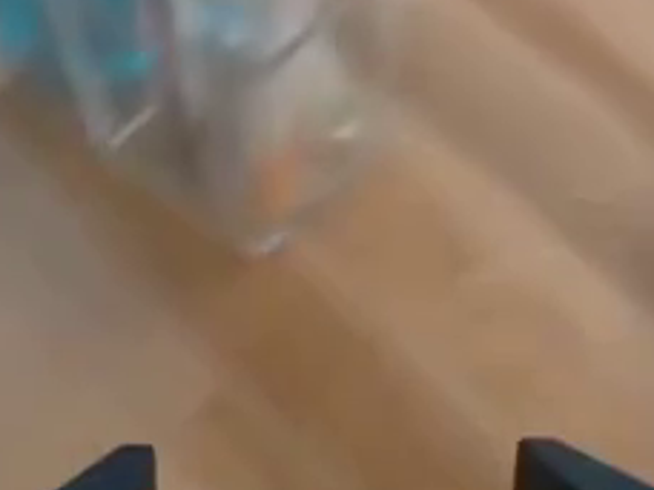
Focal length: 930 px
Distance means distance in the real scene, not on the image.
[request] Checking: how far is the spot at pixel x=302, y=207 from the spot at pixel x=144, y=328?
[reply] 5.5 centimetres.
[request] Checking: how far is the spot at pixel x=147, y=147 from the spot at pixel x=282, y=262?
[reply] 5.4 centimetres.
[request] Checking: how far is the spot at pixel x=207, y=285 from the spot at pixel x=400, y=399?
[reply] 6.0 centimetres.
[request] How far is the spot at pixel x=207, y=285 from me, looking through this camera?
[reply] 24.9 centimetres.
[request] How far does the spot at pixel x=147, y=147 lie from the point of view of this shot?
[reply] 26.7 centimetres.
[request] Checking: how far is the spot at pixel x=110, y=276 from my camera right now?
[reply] 25.0 centimetres.
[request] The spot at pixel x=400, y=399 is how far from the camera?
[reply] 23.6 centimetres.
